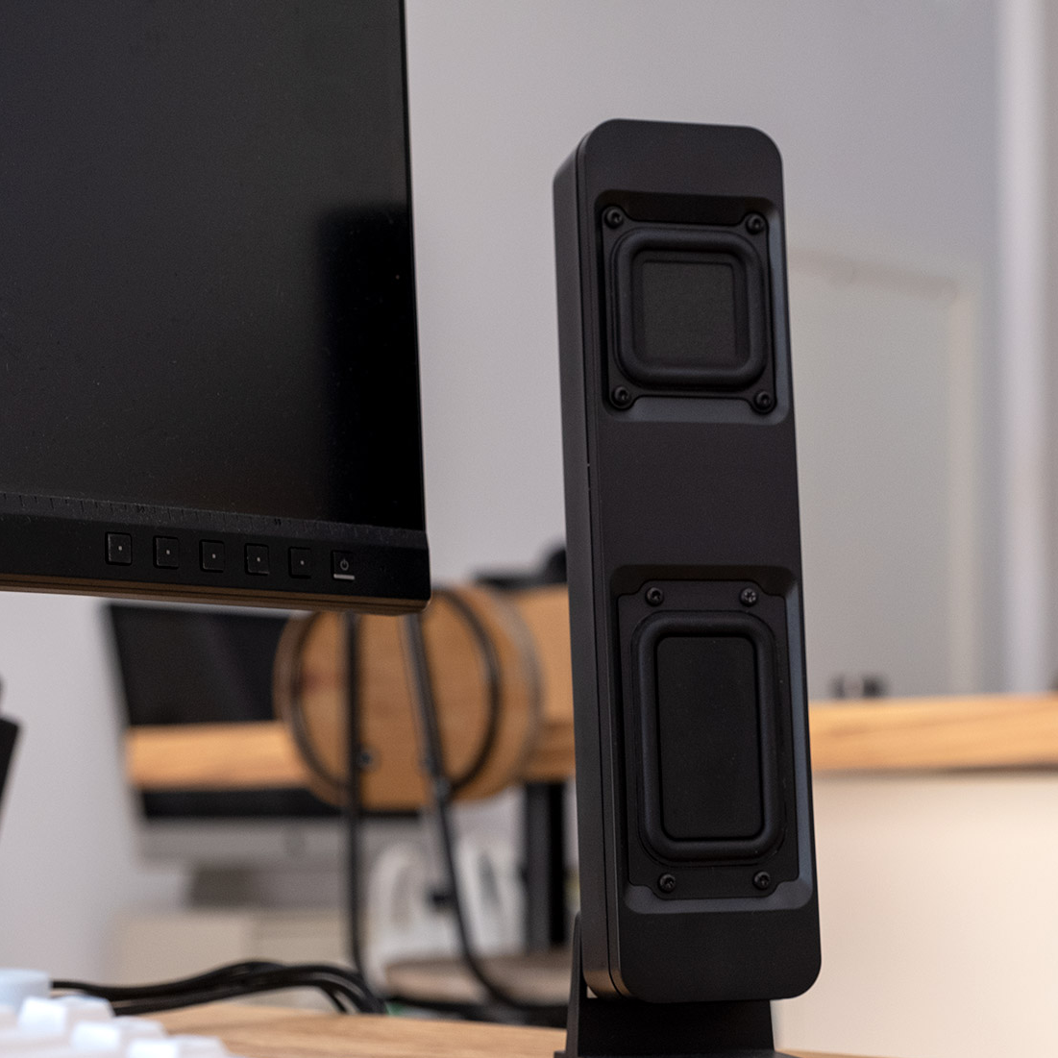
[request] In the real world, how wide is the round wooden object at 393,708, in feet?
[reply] About 0.8 ft.
